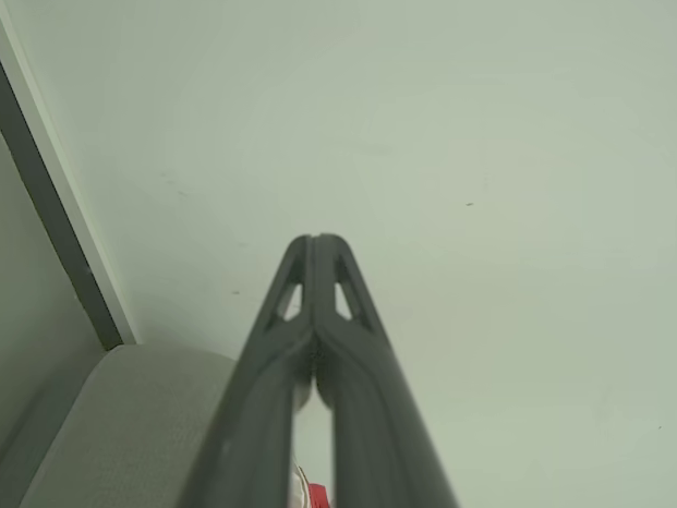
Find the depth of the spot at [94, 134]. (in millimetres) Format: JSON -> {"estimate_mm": 500}
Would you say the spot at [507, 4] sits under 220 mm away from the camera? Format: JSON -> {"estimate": false}
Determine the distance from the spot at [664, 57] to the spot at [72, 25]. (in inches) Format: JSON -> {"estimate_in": 19.3}
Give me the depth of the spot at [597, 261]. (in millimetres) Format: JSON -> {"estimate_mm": 502}
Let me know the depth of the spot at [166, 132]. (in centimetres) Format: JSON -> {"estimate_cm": 48.7}
